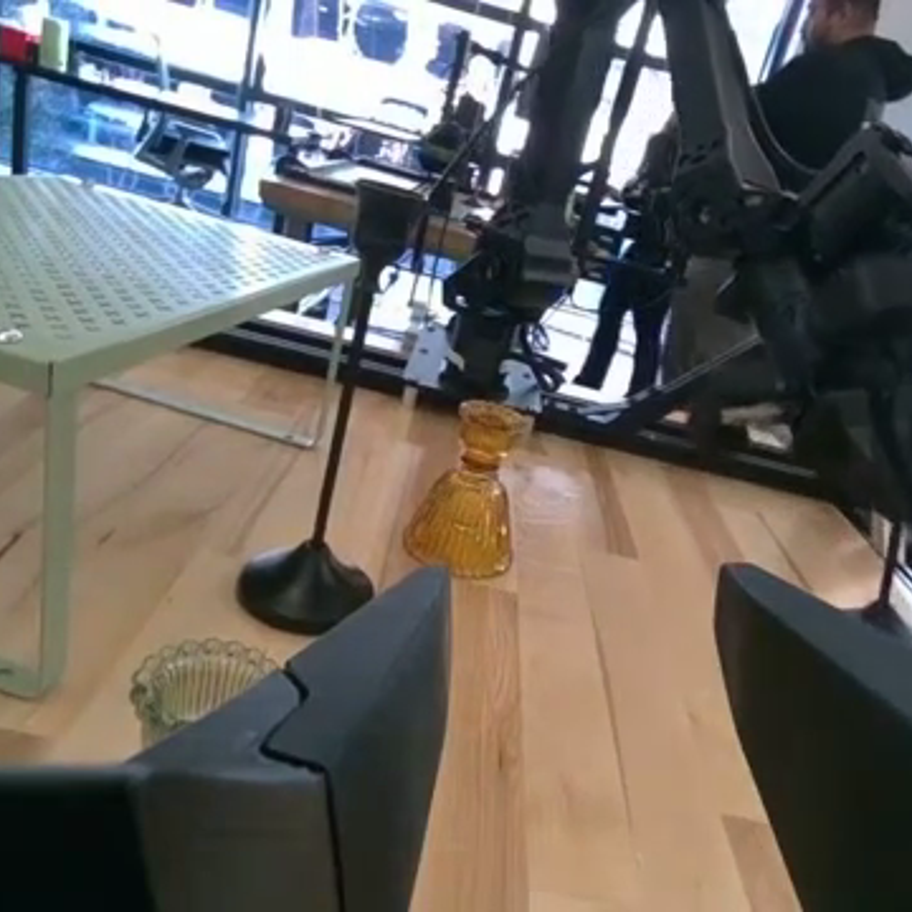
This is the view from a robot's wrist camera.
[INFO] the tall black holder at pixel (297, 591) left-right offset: left: 0.123m
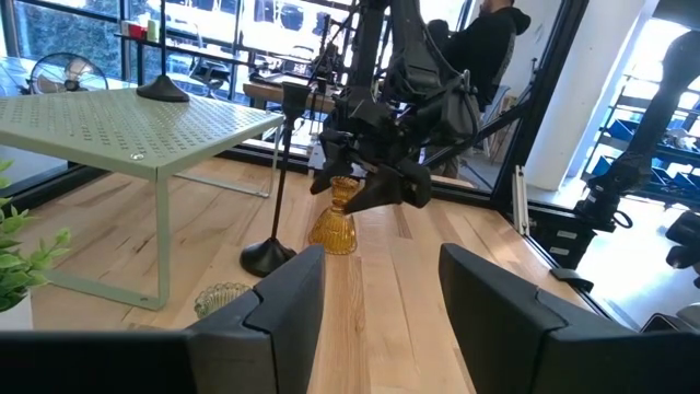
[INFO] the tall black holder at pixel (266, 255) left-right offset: left: 0.115m
